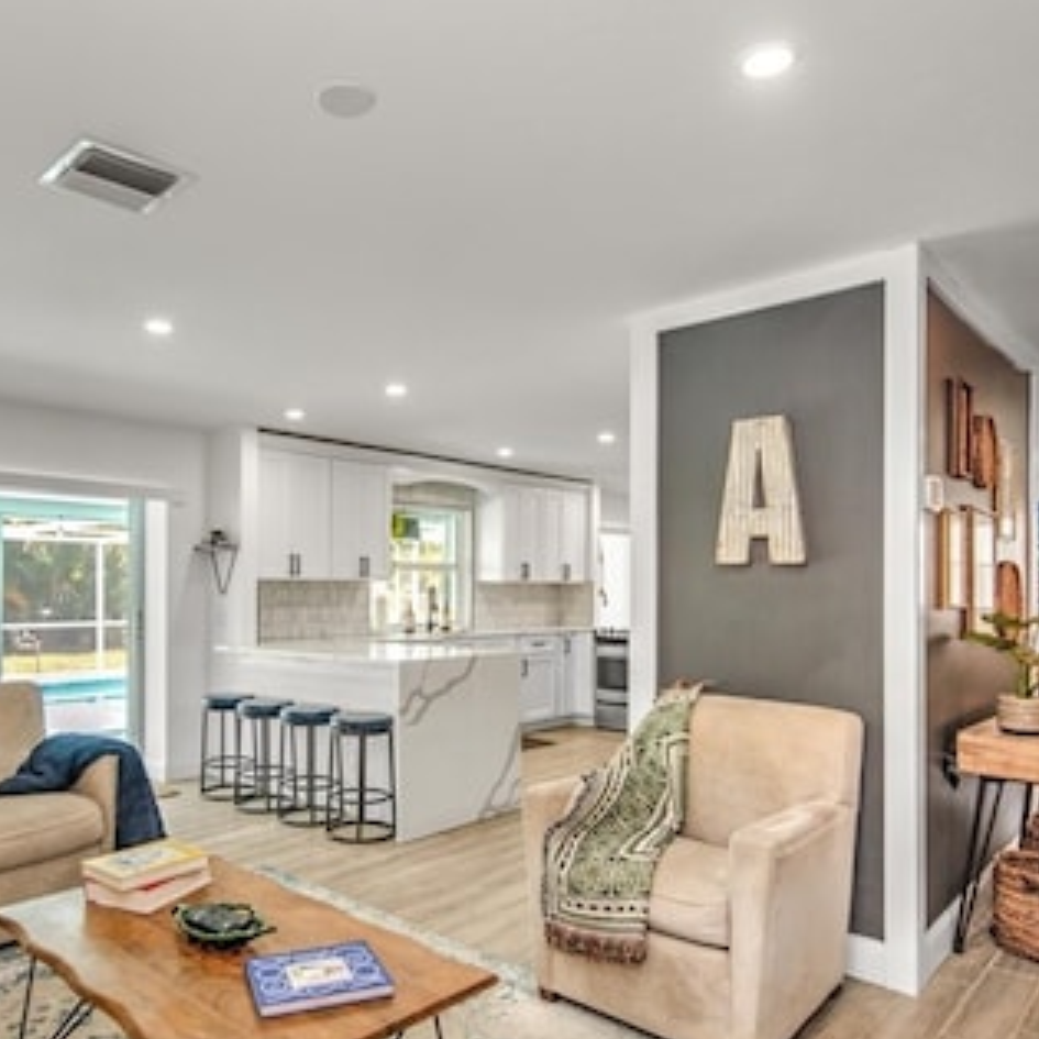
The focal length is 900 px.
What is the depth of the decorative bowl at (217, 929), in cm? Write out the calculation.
Endpoints: (175, 926), (271, 926)
True span ≈ 23.8 cm
Span in pixels = 271 − 175 = 96 px
Distance from the camera = focal length × true span / span in pixels = 900 × 23.8 / 96 = 223.1 cm
